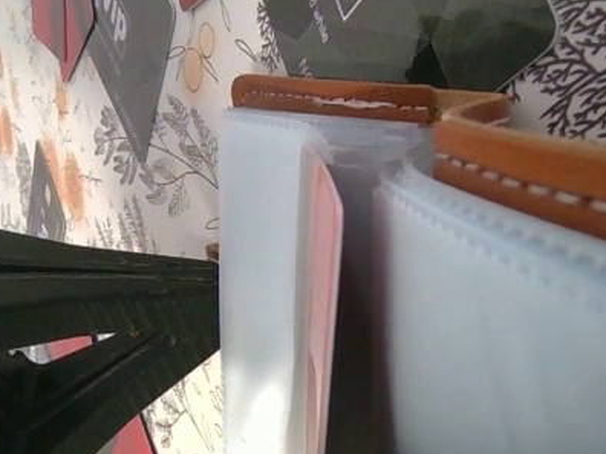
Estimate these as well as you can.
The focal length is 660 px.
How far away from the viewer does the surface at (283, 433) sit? 12.6cm
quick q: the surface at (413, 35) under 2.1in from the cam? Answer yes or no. no
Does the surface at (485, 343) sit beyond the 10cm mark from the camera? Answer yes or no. no
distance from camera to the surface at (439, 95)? 9.4cm
